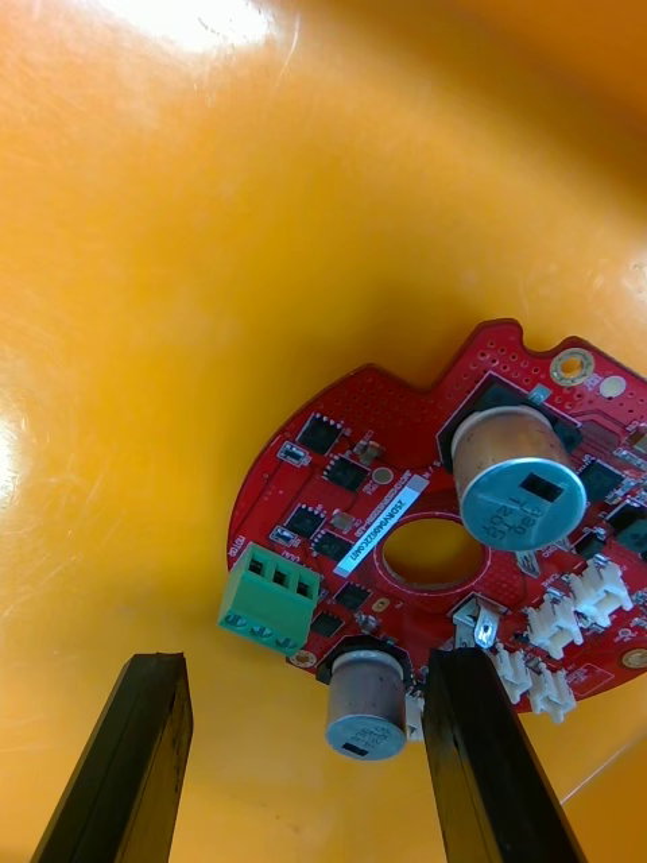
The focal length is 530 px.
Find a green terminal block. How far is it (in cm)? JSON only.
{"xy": [271, 593], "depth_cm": 9.6}
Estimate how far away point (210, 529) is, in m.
0.103
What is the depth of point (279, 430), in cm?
9.1
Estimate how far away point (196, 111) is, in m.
0.070
